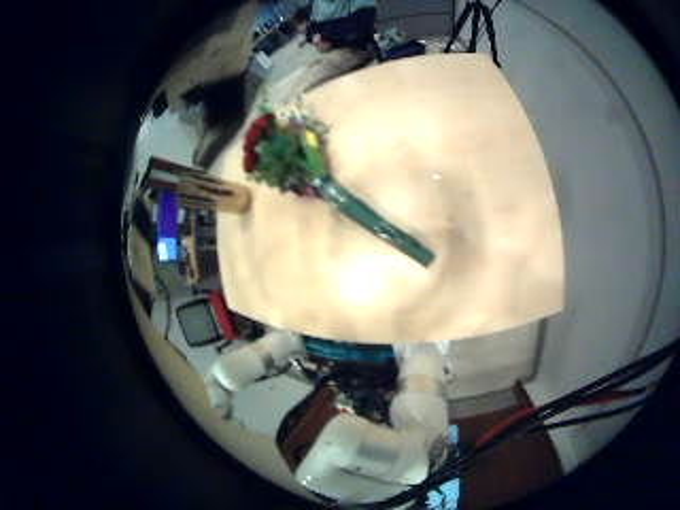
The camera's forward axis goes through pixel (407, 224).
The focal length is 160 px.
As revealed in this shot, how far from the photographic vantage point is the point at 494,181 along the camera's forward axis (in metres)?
0.30

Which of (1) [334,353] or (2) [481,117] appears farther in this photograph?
(1) [334,353]

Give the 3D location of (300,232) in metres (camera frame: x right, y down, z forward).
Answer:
(-0.234, 0.018, 0.305)

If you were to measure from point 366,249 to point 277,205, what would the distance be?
0.806 ft

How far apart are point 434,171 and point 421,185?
0.04 meters

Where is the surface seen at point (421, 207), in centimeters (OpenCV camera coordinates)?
(2.6, -3.3, 30.3)

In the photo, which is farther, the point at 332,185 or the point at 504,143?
the point at 504,143

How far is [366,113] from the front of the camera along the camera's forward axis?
0.30m

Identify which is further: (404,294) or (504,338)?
(504,338)

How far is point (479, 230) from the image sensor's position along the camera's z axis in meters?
0.30

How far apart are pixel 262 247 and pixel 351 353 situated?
0.37 metres

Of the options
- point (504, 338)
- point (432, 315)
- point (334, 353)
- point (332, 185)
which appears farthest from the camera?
point (504, 338)

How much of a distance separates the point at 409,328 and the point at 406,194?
0.911 ft

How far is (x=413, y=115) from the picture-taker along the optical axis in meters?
0.30

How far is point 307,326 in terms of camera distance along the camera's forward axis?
303 millimetres

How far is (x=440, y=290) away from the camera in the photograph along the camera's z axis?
0.990 ft

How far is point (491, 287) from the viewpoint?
30.1 cm

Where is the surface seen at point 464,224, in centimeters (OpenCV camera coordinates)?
(11.0, -0.1, 30.3)

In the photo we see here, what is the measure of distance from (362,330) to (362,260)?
0.530 feet

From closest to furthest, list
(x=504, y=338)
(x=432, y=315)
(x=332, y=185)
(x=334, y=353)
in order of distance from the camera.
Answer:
(x=332, y=185) < (x=432, y=315) < (x=334, y=353) < (x=504, y=338)

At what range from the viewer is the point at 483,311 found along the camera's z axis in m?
0.30

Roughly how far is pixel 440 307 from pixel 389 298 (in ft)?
0.35

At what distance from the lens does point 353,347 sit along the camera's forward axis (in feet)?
1.19
